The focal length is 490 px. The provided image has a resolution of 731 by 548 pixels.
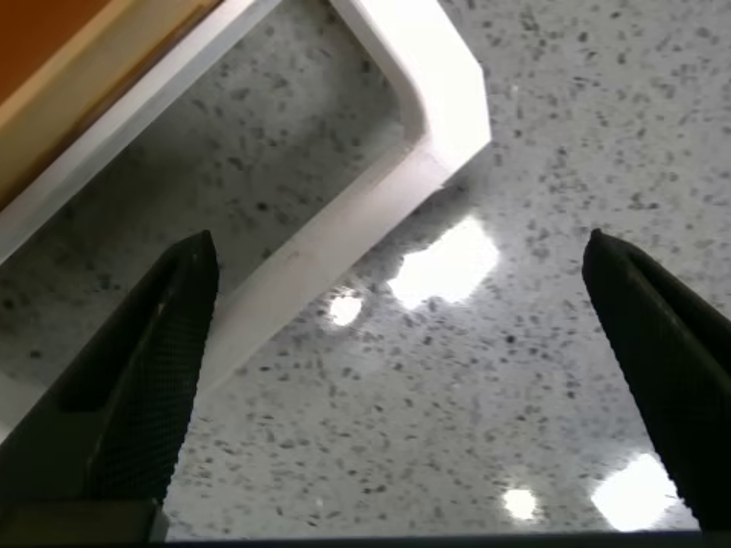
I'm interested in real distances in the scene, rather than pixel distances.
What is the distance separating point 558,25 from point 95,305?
0.534 feet

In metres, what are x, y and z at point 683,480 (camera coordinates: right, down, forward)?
(0.055, 0.036, 0.084)

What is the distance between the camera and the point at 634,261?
0.106 meters

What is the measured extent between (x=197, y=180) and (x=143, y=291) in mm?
55

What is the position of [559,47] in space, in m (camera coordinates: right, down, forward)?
(0.060, -0.070, 0.151)

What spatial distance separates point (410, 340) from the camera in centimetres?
17.0

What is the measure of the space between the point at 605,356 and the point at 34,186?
0.626 ft

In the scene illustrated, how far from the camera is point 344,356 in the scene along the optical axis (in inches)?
6.56

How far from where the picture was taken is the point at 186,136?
136 millimetres

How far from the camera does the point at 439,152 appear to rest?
10.8 centimetres

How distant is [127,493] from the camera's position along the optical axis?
74 mm

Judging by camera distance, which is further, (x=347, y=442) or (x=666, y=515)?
(x=666, y=515)

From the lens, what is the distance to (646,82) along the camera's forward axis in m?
0.160

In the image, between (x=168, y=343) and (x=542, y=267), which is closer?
(x=168, y=343)

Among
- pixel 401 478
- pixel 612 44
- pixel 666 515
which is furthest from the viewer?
pixel 666 515

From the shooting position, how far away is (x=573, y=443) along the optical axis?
20.0 cm

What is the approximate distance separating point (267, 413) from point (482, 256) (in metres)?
0.090

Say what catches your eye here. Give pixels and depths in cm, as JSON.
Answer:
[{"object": "handle", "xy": [402, 145], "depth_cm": 11.1}]
